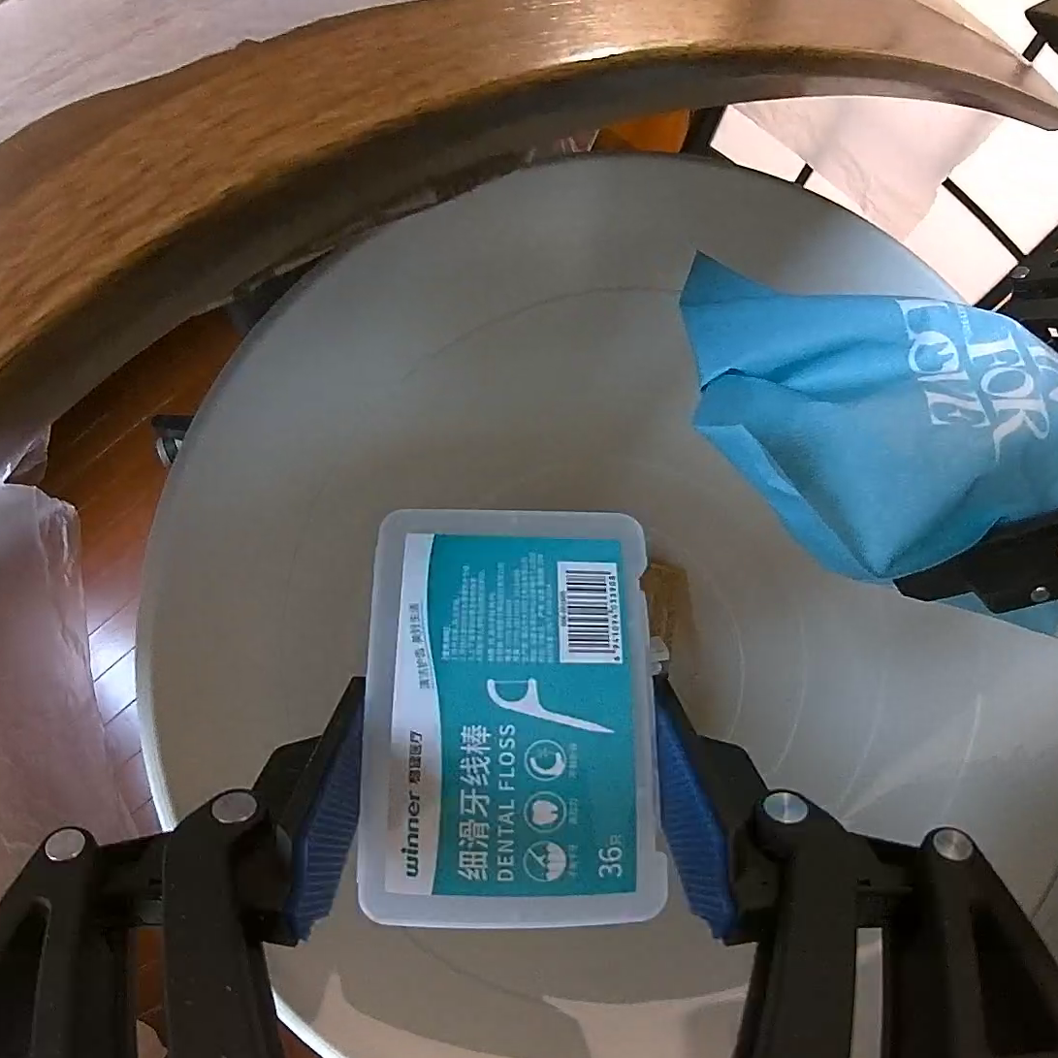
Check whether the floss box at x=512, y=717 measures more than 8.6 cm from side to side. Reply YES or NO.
NO
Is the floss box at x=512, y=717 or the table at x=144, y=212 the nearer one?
table
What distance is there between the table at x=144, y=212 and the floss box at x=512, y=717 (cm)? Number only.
9.2
